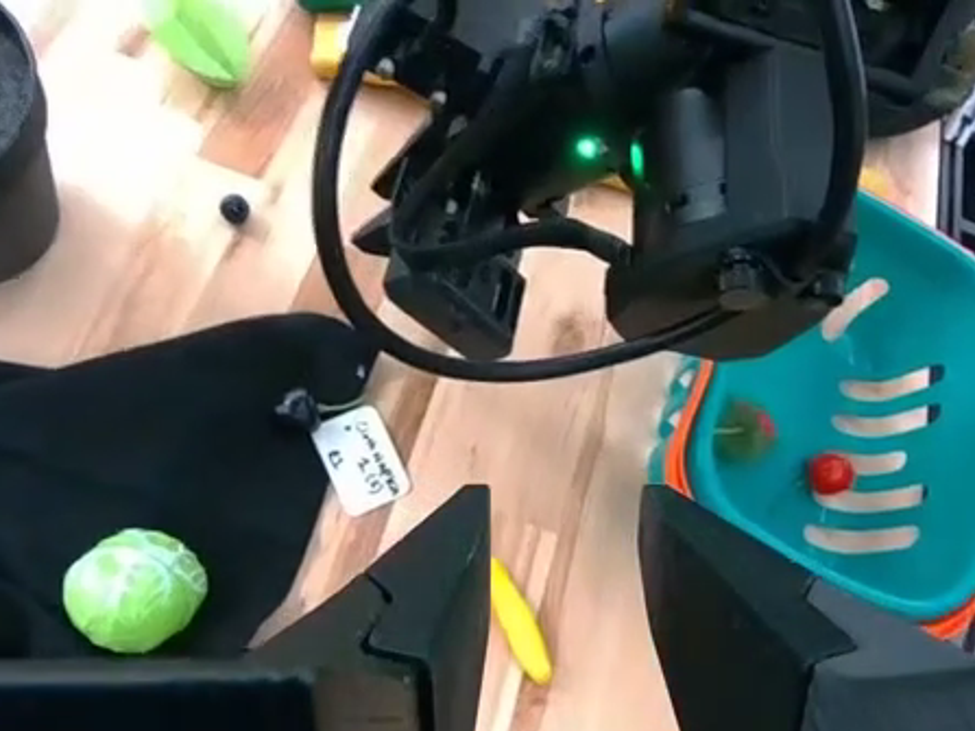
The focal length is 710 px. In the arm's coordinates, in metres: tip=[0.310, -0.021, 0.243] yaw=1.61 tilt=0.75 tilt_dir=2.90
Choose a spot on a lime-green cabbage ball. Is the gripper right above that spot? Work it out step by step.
Lime-green cabbage ball: at (134, 590)
Spot straight below the gripper: (399, 622)
Offset right in the image ≈ -0.111 m
Offset up in the image ≈ 0.007 m
Image right, in the arm's axes = (cos(yaw), sin(yaw)) = (cos(1.61), sin(1.61)) = (-0.039, 0.999)
Image up, in the arm's axes = (-sin(yaw), cos(yaw)) = (-0.999, -0.039)
Move = offset right · image right + offset up · image up = -0.111 · (-0.039, 0.999) + 0.007 · (-0.999, -0.039) = (-0.003, -0.111) m
Goal = tip + move = (0.310, -0.021) + (-0.003, -0.111) = (0.307, -0.132) m
Distance to move = √((-0.003)² + (-0.111)²) = 0.111 m
Lined up (within 0.02 m)? 0.111 ≥ 0.02, so no
